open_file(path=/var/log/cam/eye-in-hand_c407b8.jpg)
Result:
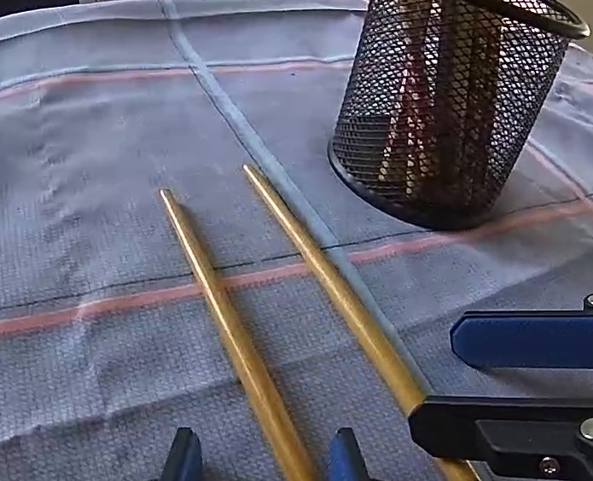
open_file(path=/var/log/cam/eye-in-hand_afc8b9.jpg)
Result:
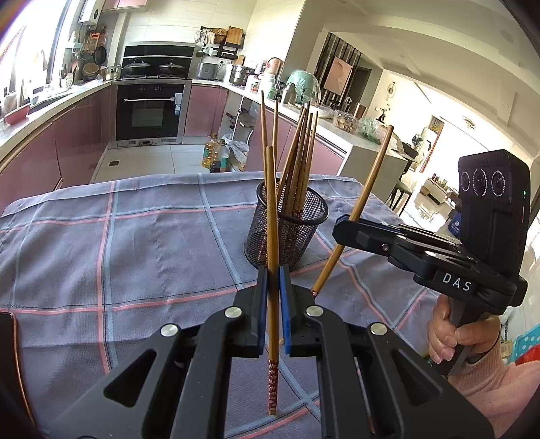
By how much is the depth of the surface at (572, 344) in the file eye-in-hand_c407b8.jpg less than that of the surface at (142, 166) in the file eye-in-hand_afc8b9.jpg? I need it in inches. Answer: 58.1
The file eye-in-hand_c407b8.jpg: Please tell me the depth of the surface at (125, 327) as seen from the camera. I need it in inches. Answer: 5.7
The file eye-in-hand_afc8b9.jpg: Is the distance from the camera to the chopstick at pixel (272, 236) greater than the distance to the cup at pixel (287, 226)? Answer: no
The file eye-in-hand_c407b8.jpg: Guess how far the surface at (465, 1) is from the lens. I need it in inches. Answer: 5.8
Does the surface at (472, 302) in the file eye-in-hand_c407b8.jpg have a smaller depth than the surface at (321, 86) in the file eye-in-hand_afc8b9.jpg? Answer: yes
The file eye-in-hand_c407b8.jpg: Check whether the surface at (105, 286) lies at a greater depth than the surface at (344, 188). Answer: no
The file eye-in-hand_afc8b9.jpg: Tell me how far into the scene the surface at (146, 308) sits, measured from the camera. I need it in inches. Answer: 6.8
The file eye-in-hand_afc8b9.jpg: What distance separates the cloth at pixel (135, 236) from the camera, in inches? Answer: 9.3
